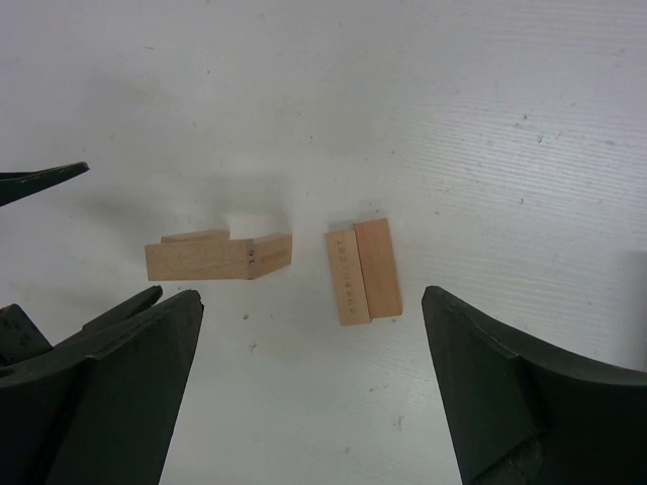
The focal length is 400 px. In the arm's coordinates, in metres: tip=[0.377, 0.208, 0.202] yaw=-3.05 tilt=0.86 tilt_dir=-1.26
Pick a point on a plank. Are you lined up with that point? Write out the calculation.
Plank: at (340, 243)
Spot straight below the gripper: (372, 261)
Gap right in the picture ≈ -0.025 m
Gap up in the picture ≈ 0.014 m
Picture right, in the arm's axes = (cos(yaw), sin(yaw)) = (cos(-3.05), sin(-3.05)) = (-0.996, -0.091)
Picture up, in the arm's axes = (-sin(yaw), cos(yaw)) = (0.091, -0.996)
Move = gap right × picture right + gap up × picture up = -0.025 × (-0.996, -0.091) + 0.014 × (0.091, -0.996) = (0.026, -0.012) m
Goal = tip + move = (0.377, 0.208) + (0.026, -0.012) = (0.403, 0.196) m
Length of the move = √(0.026² + (-0.012)²) = 0.029 m
Lined up (within 0.02 m)? 0.029 ≥ 0.02, so no
